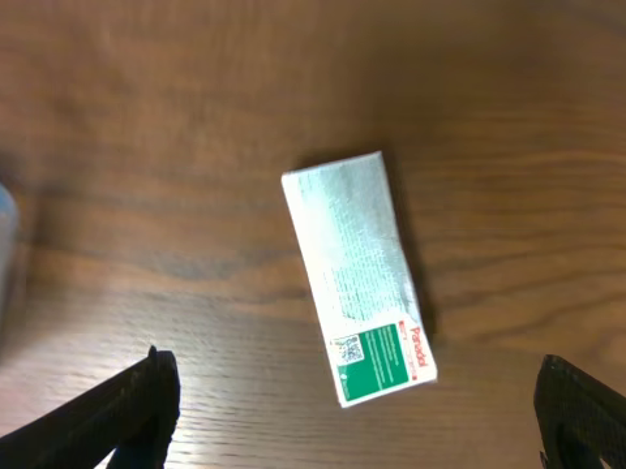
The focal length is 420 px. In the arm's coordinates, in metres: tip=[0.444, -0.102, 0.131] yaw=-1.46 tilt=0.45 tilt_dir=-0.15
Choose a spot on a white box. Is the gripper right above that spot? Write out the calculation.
White box: at (359, 276)
Where the gripper would land: (327, 305)
Gap right in the image ≈ 0.016 m
Gap up in the image ≈ 0.014 m
Image right, in the arm's axes = (cos(yaw), sin(yaw)) = (cos(-1.46), sin(-1.46)) = (0.111, -0.994)
Image up, in the arm's axes = (-sin(yaw), cos(yaw)) = (0.994, 0.111)
Move = gap right · image right + gap up · image up = 0.016 · (0.111, -0.994) + 0.014 · (0.994, 0.111) = (0.016, -0.014) m
New position = tip + move = (0.444, -0.102) + (0.016, -0.014) = (0.460, -0.116) m
Distance to move = √(0.016² + (-0.014)²) = 0.021 m
Lined up (within 0.02 m)? 0.021 ≥ 0.02, so no
